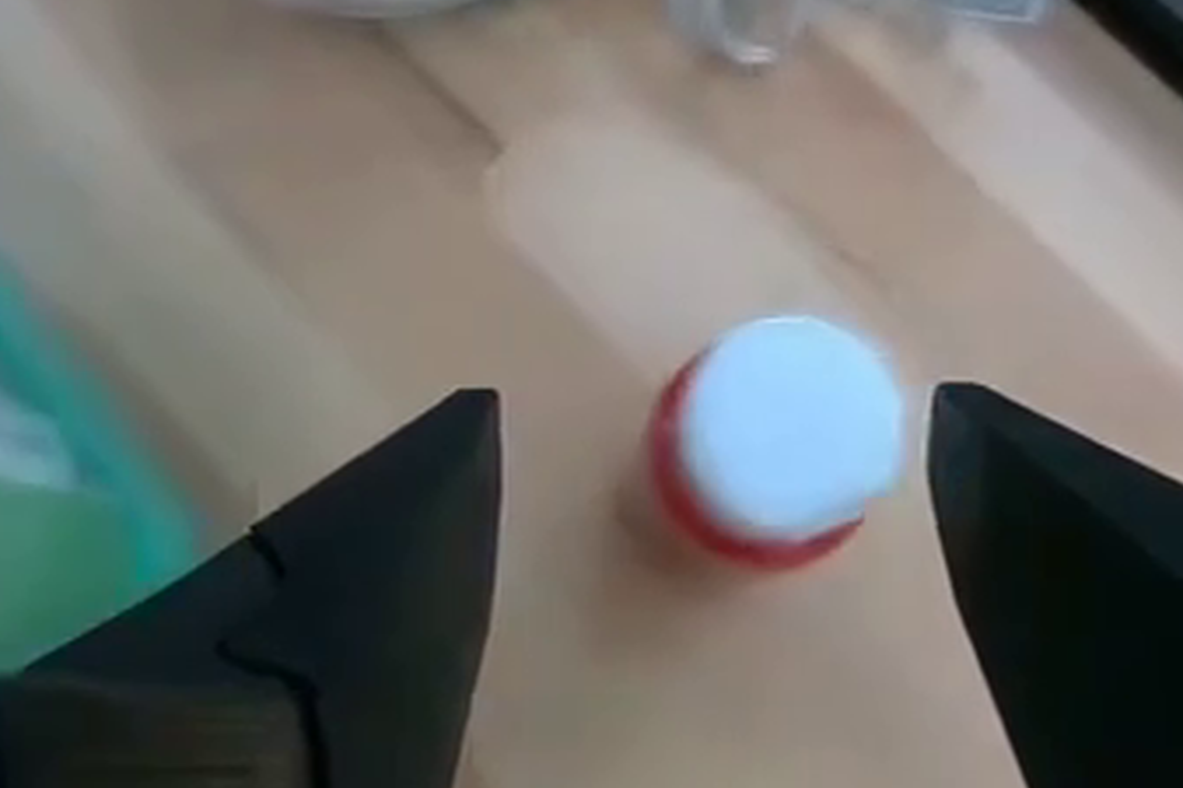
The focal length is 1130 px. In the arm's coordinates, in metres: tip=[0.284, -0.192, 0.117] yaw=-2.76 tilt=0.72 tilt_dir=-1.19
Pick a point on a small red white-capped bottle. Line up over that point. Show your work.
Small red white-capped bottle: pixel (775, 432)
Where the gripper would land: (721, 490)
Offset right in the picture ≈ 0.007 m
Offset up in the picture ≈ 0.007 m
Picture right, in the arm's axes = (cos(yaw), sin(yaw)) = (cos(-2.76), sin(-2.76)) = (-0.928, -0.372)
Picture up, in the arm's axes = (-sin(yaw), cos(yaw)) = (0.372, -0.928)
Move = offset right × picture right + offset up × picture up = 0.007 × (-0.928, -0.372) + 0.007 × (0.372, -0.928) = (-0.004, -0.009) m
New position = tip + move = (0.284, -0.192) + (-0.004, -0.009) = (0.280, -0.201) m
Distance to move = √((-0.004)² + (-0.009)²) = 0.010 m
Lined up before the move (within 0.02 m)? 0.010 < 0.02, so yes
